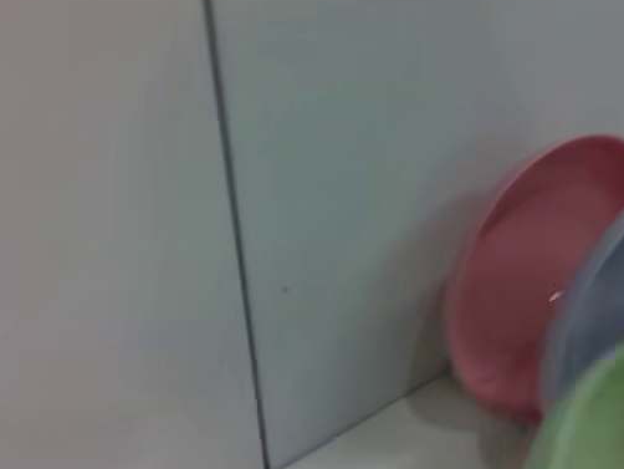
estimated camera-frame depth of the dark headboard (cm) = Not visible
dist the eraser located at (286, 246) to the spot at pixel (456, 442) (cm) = Not in the image
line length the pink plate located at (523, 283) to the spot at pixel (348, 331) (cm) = 12.8
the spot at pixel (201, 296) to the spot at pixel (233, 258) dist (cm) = 2.7
